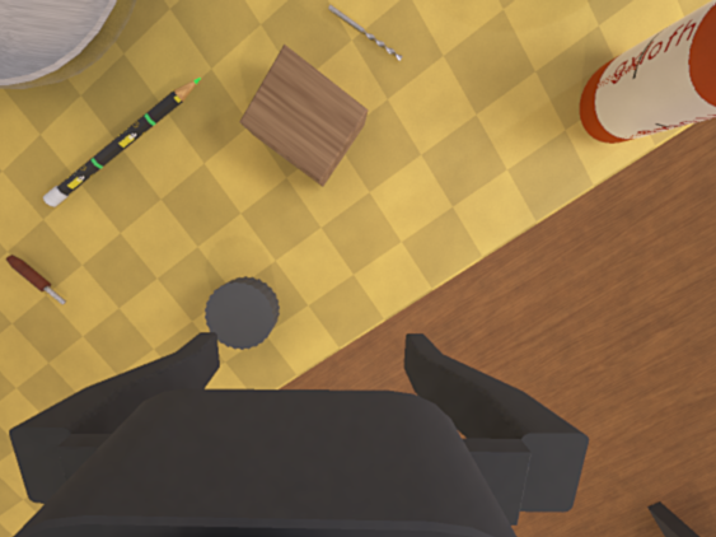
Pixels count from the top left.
The axial distance from the jaws to the block at (304,116) is 2.7 inches.
For the jaws to reach the pencil at (120,144), they need to travel 5.4 inches left, 4.3 inches up and 3.9 inches forward.
The straight-line distance between the gripper tips and the cap at (242,312) is 3.7 inches.
Relative to the jaws, the side-to-side position of the drill bit at (363,31) is 1.1 inches right.
